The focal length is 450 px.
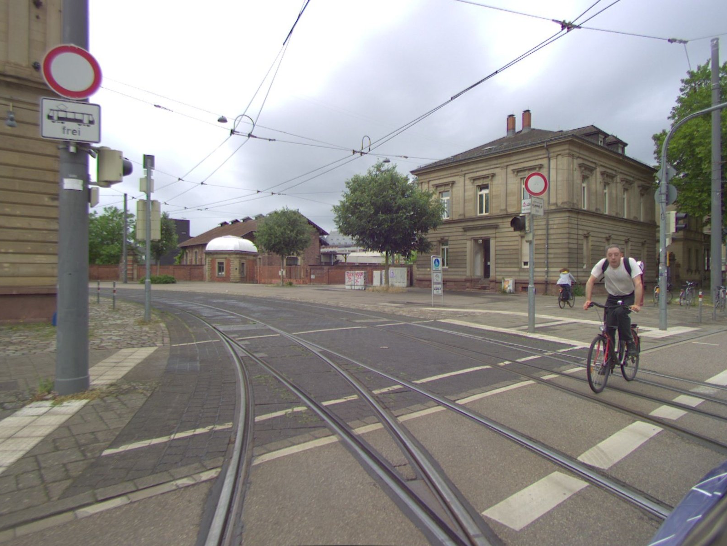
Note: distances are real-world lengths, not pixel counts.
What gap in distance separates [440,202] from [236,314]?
24259 mm

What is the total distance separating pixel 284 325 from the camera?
42.4 ft

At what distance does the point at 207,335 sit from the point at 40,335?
3.63 metres

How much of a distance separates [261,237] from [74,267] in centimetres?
3117

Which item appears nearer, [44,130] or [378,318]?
[44,130]

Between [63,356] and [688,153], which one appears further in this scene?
[688,153]

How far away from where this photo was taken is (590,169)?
30.9 meters

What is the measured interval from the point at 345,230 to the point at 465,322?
18.9 m

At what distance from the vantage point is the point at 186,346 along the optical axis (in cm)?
926

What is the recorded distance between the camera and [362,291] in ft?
116

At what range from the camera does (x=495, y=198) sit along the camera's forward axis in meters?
33.0

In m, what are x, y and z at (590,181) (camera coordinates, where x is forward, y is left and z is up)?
(31.12, -15.36, 5.97)

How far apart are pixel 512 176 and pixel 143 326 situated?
2687cm

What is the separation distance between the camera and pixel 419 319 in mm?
15033

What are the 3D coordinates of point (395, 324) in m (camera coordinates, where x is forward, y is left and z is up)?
(13.45, -0.94, -1.46)

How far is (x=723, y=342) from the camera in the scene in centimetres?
1080

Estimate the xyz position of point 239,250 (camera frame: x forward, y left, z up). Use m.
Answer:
(49.83, 13.85, 2.37)

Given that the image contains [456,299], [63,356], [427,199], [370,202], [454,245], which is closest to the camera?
[63,356]

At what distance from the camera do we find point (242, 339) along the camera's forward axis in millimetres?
10271

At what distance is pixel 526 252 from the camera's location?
103 feet

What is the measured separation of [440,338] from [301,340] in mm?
3181

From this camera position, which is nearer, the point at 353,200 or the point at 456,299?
the point at 456,299

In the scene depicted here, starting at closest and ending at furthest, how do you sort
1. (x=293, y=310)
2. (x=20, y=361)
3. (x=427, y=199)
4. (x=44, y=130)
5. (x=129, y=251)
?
(x=44, y=130) → (x=20, y=361) → (x=293, y=310) → (x=427, y=199) → (x=129, y=251)
